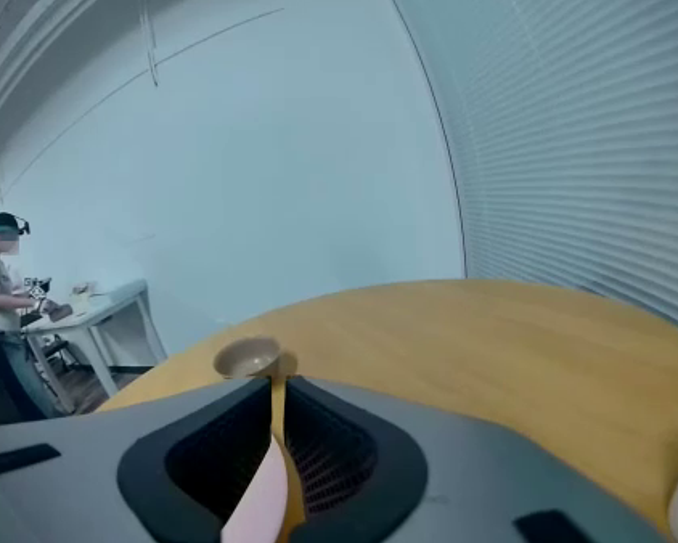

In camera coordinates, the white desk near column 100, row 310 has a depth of 35.9 in.
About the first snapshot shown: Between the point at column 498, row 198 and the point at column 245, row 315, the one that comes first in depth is the point at column 498, row 198.
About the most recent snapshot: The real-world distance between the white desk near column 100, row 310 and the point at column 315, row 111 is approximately 63.3 in.
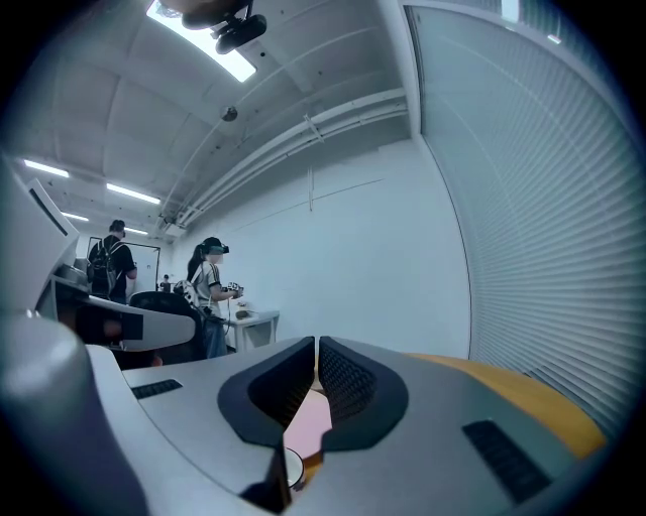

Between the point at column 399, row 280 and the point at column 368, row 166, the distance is 52.0 in.
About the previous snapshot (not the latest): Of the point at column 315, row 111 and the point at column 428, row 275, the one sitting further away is the point at column 428, row 275.
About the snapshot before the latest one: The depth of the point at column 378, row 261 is 51.7 in.
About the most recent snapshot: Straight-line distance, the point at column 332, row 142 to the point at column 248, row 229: 73.8 in.
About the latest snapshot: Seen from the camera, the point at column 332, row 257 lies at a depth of 61.6 in.
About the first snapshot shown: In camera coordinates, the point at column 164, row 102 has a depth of 39.2 in.
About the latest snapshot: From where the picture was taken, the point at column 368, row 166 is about 61.4 in away.
